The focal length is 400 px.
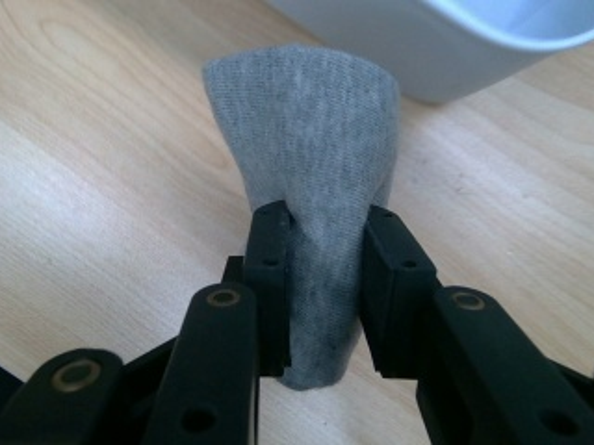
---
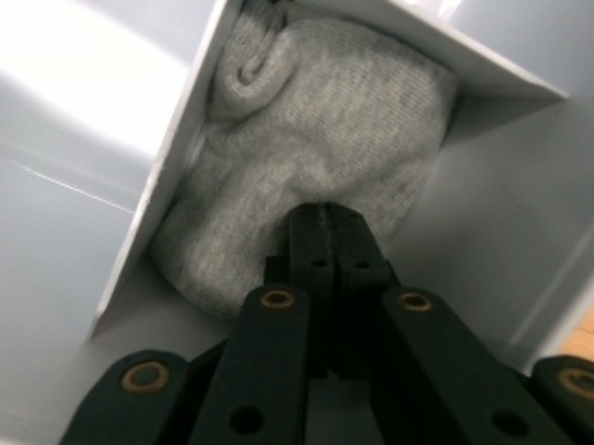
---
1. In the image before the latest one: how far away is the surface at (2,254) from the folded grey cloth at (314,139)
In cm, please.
about 17.3 cm
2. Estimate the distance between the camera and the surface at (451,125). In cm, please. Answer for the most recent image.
about 10.1 cm
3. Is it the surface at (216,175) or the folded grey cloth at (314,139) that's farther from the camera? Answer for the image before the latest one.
the surface at (216,175)
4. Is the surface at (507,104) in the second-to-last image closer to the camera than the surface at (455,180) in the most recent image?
no
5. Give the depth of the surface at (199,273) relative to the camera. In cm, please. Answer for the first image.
about 18.4 cm
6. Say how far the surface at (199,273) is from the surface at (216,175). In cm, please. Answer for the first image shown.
about 4.6 cm
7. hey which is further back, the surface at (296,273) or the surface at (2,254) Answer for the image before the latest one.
the surface at (2,254)
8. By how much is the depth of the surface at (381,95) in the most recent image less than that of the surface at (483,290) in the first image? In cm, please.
10.6 cm
